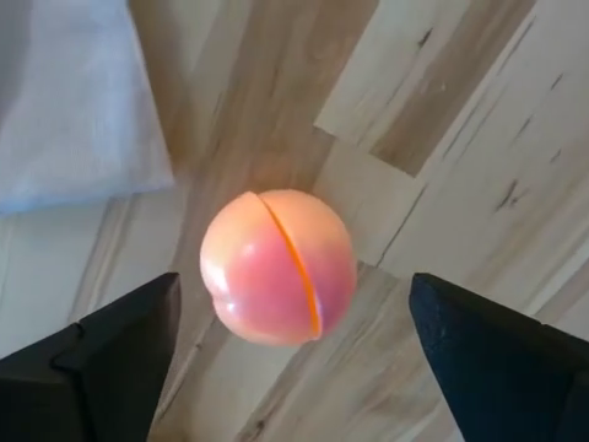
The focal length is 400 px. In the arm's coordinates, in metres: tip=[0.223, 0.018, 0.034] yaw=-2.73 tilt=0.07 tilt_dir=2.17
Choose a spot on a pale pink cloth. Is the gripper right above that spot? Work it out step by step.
Pale pink cloth: pixel (16, 124)
Where the gripper would land: (302, 270)
Gap right in the image ~ -0.094 m
Gap up in the image ~ 0.040 m
Image right, in the arm's axes = (cos(yaw), sin(yaw)) = (cos(-2.73), sin(-2.73)) = (-0.916, -0.400)
Image up, in the arm's axes = (-sin(yaw), cos(yaw)) = (0.400, -0.916)
Move = gap right * image right + gap up * image up = -0.094 * (-0.916, -0.400) + 0.040 * (0.400, -0.916) = (0.102, 0.001) m
Goal = tip + move = (0.223, 0.018) + (0.102, 0.001) = (0.325, 0.019) m
Length of the move = sqrt(0.102**2 + 0.001**2) = 0.102 m
Lined up (within 0.02 m)? 0.102 >= 0.02, so no
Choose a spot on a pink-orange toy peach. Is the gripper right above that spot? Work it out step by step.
Pink-orange toy peach: pixel (279, 265)
Where the gripper would land: (302, 270)
Gap right in the image ~ -0.007 m
Gap up in the image ~ 0.002 m
Image right, in the arm's axes = (cos(yaw), sin(yaw)) = (cos(-2.73), sin(-2.73)) = (-0.916, -0.400)
Image up, in the arm's axes = (-sin(yaw), cos(yaw)) = (0.400, -0.916)
Move = gap right * image right + gap up * image up = -0.007 * (-0.916, -0.400) + 0.002 * (0.400, -0.916) = (0.007, 0.001) m
Goal = tip + move = (0.223, 0.018) + (0.007, 0.001) = (0.230, 0.019) m
Length of the move = sqrt(0.007**2 + 0.001**2) = 0.007 m
Lined up (within 0.02 m)? 0.007 < 0.02, so yes
